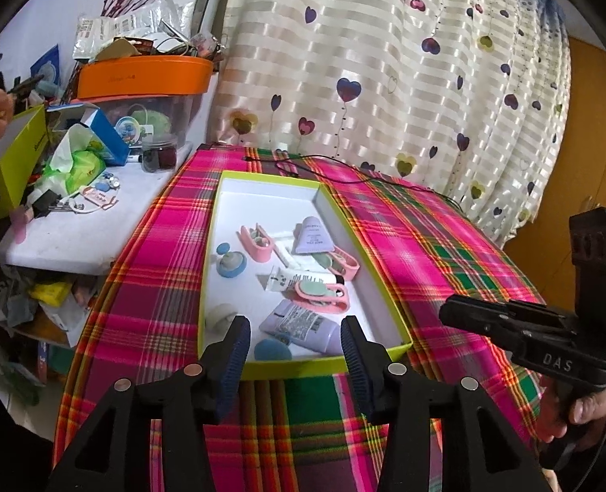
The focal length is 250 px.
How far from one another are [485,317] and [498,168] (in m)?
0.999

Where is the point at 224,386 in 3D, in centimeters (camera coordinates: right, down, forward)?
(-2.7, 4.9, 7.3)

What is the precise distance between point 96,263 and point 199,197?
17.3 centimetres

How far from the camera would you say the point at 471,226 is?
56.4cm

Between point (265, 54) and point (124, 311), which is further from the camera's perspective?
point (265, 54)

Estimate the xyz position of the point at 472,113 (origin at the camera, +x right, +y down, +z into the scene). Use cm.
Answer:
(60.7, -48.3, 64.3)

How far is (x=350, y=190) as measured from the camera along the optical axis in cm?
49.3

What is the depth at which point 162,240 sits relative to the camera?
0.239 metres

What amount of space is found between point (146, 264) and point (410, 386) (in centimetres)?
23.5

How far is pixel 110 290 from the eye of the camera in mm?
169

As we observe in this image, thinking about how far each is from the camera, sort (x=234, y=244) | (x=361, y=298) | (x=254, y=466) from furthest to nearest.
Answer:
1. (x=234, y=244)
2. (x=361, y=298)
3. (x=254, y=466)

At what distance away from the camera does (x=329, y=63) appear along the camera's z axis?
0.504 metres

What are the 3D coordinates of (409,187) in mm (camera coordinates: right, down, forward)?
(317, -177, 676)

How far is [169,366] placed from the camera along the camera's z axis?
0.454 ft

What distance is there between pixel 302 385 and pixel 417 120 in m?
0.772

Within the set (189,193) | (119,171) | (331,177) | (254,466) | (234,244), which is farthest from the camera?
(331,177)

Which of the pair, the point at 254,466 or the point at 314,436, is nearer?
the point at 254,466

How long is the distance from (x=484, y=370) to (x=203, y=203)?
0.403 meters

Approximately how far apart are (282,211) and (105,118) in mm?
346

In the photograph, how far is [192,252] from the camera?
0.775ft

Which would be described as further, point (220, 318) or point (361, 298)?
point (361, 298)

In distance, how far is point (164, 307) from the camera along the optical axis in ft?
0.576

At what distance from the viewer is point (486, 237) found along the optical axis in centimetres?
53.6
